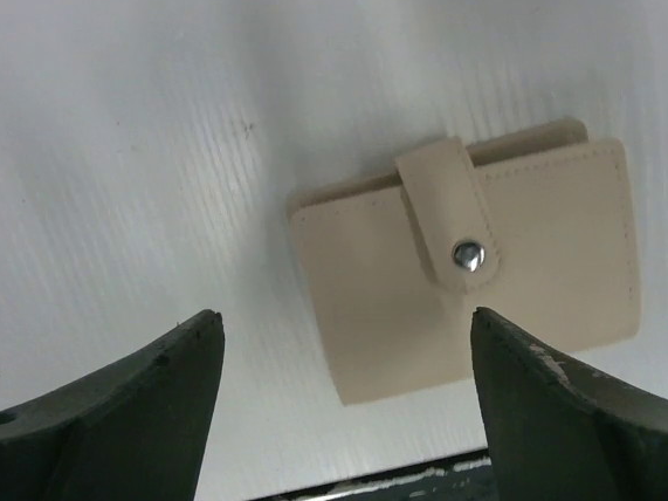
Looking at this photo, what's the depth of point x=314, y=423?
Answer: Depth: 19.8 cm.
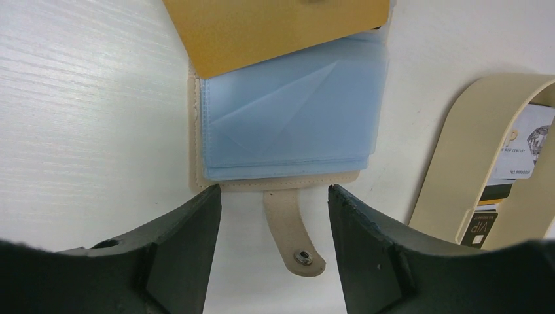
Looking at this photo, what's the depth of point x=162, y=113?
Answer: Depth: 12.9 cm.
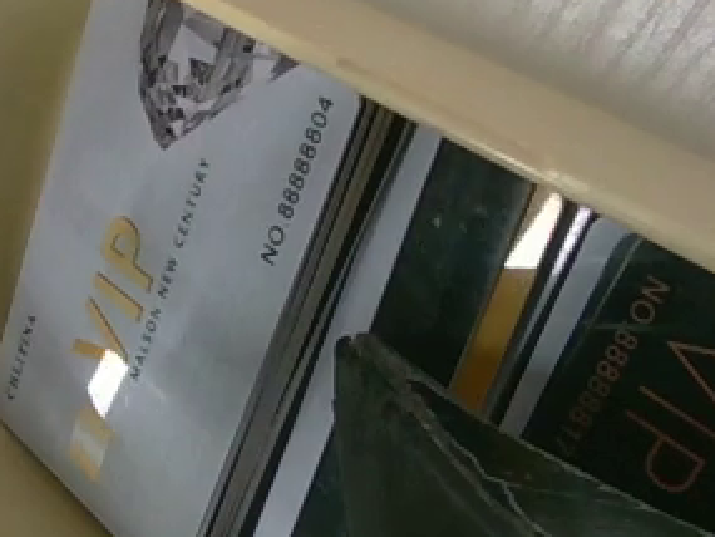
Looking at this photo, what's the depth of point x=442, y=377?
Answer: Depth: 14.6 cm.
